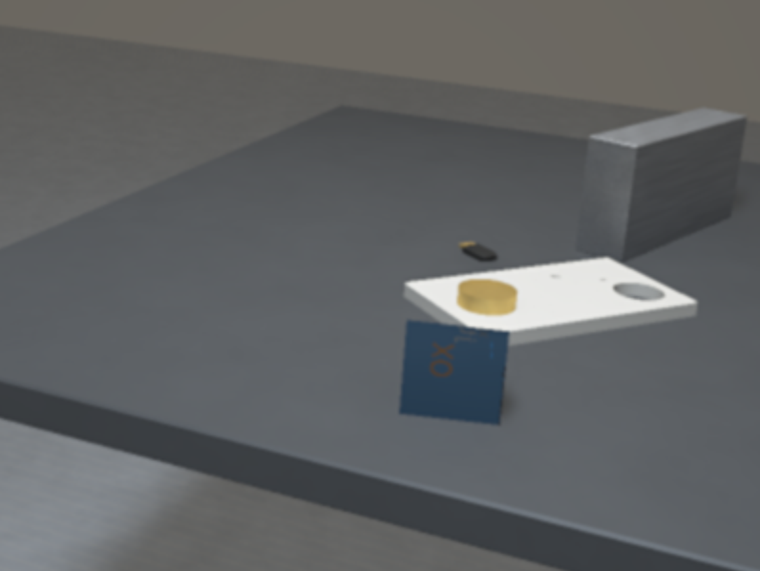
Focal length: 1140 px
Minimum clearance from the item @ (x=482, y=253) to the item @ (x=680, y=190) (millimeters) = 88 mm
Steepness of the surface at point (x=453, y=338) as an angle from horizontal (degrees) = 90 degrees
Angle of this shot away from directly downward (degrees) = 70 degrees
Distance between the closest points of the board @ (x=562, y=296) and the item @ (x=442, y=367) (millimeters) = 41 mm
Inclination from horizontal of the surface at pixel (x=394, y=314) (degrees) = 0 degrees
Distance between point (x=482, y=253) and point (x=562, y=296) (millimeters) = 125 mm
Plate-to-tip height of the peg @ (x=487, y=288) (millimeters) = 13 mm
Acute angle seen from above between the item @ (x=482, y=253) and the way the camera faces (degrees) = 33 degrees
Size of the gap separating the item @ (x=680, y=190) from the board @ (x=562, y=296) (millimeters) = 28 mm
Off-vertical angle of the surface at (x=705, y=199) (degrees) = 0 degrees
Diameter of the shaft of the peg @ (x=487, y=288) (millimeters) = 46 mm
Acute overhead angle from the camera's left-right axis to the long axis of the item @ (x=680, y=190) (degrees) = 50 degrees
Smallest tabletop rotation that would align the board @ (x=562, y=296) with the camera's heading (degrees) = 60 degrees
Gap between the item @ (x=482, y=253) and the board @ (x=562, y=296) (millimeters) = 49 mm
